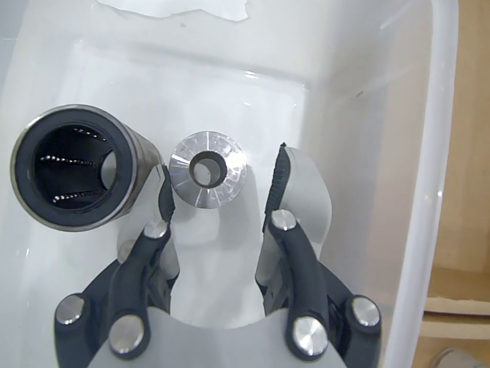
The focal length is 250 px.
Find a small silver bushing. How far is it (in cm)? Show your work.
Location: (206, 188)
Edges: (170, 159), (245, 180)
Apparent size = sqrt((245 - 170)**2 + (180 - 159)**2) = 78 px
Real size ~ 3.8 cm
Distance from the camera = focal length * real size / apparent size = 250 * 3.8 / 78 = 12.2 cm
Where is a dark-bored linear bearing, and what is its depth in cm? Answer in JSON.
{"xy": [74, 166], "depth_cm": 12.5}
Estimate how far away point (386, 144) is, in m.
0.099
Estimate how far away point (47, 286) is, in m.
0.158
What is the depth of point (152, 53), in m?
0.168
